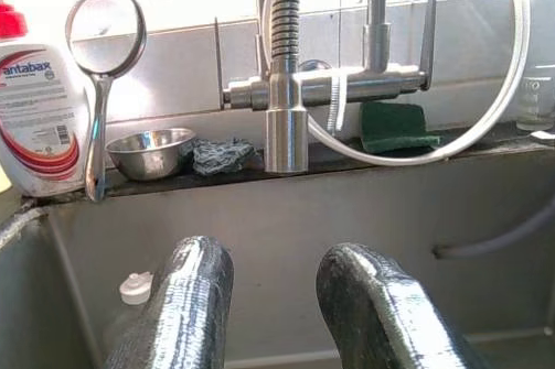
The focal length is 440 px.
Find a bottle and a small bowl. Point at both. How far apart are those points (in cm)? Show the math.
Bottle: at (31, 95), depth ≈ 37.6 cm
Small bowl: at (149, 155), depth ≈ 39.9 cm
Offset in the image plane ≈ 10.8 cm
Depth offset = 39.9 − 37.6 = 2.3 cm
Distance = √(offset in the image plane² + depth offset²) = √(10.8² + 2.3²) = 11.0 cm
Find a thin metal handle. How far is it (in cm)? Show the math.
Location: (103, 82)
Edges: (94, 202), (102, 76)
Size in pixels = √((102 − 94)² + (202 − 76)²) = 126 px
True size ≈ 11.6 cm
Depth = focal length × true size / size in pixels = 440 × 11.6 / 126 = 40.5 cm
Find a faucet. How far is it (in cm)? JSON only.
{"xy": [281, 91], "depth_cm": 22.6}
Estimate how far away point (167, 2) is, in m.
0.467
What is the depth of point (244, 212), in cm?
42.9
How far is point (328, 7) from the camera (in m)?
0.408
